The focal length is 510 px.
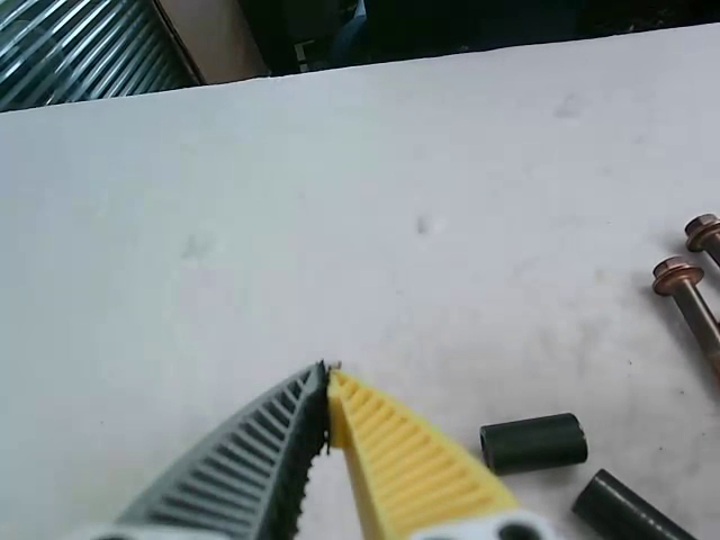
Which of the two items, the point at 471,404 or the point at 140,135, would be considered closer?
the point at 471,404

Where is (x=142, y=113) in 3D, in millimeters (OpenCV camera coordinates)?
(-204, -149, 477)

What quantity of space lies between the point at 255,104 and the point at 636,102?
0.30m

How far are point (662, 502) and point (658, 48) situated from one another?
1.198 ft

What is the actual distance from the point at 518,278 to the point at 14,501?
0.26 metres

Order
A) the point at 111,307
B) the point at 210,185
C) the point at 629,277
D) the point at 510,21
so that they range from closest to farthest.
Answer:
1. the point at 629,277
2. the point at 111,307
3. the point at 210,185
4. the point at 510,21

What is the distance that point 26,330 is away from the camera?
0.30 m

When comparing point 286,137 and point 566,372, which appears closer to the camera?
point 566,372

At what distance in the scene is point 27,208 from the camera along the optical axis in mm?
405

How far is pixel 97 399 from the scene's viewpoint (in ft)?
0.83

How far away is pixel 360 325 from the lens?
25.2 centimetres

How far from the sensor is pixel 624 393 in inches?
7.95

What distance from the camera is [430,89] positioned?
0.42 metres

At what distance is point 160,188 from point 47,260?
0.09 m

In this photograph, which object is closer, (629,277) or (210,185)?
(629,277)

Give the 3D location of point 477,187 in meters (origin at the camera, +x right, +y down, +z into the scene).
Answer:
(0.073, -0.053, 0.315)

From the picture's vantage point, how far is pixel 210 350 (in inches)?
10.27

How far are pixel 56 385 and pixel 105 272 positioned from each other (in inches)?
3.16

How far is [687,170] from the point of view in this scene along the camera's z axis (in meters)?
0.29

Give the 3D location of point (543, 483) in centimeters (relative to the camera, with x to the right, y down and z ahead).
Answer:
(6.7, 7.7, 18.7)

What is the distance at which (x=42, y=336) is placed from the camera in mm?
290

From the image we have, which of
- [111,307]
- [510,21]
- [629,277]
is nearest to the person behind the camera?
[629,277]

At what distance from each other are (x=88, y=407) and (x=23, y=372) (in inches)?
2.17
